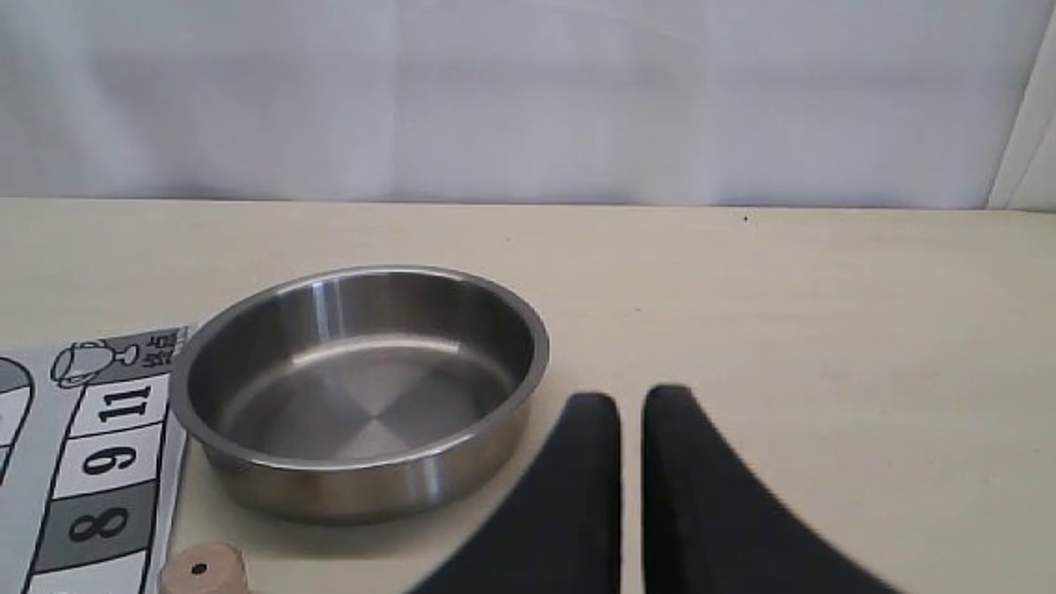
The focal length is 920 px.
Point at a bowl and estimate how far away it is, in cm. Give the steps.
Position in the image: (354, 486)
Endpoints: (174, 404), (535, 387)
Size in the image = √((535 − 174)² + (404 − 387)²) = 361 px
Real size ≈ 16.2 cm
Depth = focal length × real size / size in the image = 920 × 16.2 / 361 = 41.3 cm
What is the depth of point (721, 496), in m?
0.087
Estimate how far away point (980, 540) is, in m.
0.412
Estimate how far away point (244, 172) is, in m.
0.724
